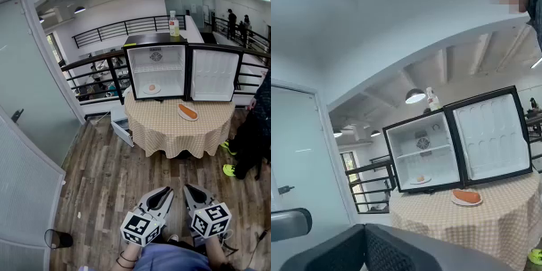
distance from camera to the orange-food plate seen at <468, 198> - 0.60 m
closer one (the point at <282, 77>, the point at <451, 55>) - the point at <282, 77>
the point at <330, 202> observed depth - 1.55 m
